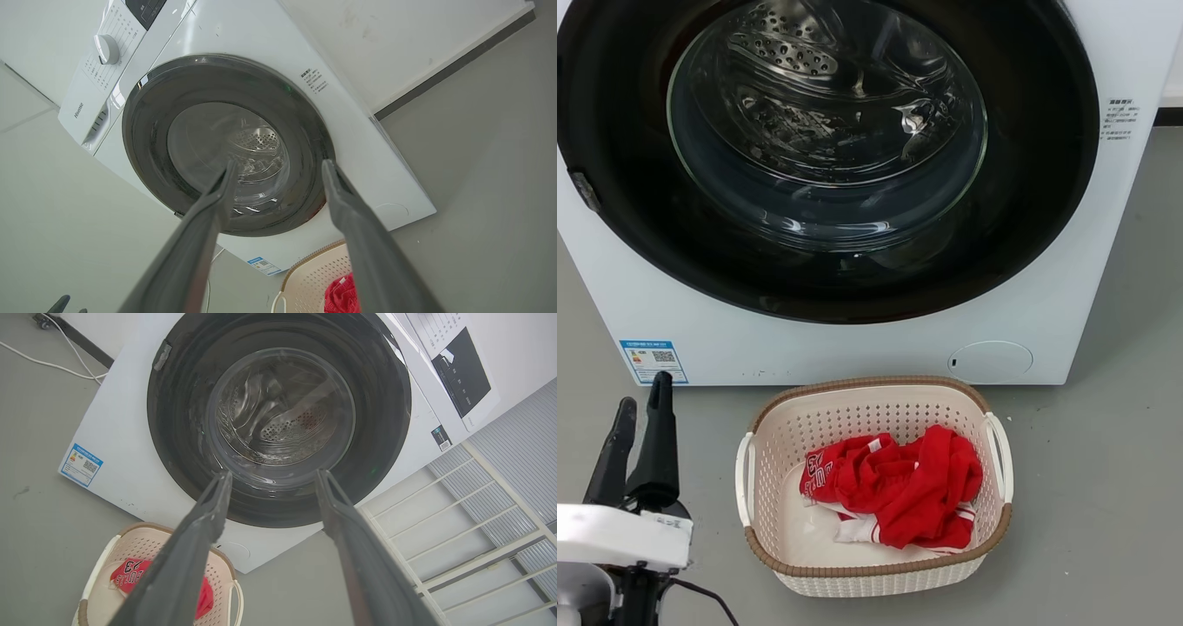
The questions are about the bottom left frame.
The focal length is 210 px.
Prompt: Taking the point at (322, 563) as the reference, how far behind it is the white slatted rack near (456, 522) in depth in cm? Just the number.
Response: 42.5

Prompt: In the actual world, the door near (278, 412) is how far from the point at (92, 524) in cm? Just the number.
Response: 53.3

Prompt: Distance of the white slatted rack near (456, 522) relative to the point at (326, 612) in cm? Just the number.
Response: 138.2

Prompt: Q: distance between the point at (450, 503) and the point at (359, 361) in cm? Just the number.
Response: 186.0

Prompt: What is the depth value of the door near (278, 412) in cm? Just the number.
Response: 48.3

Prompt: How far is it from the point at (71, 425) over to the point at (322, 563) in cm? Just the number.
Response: 126.8

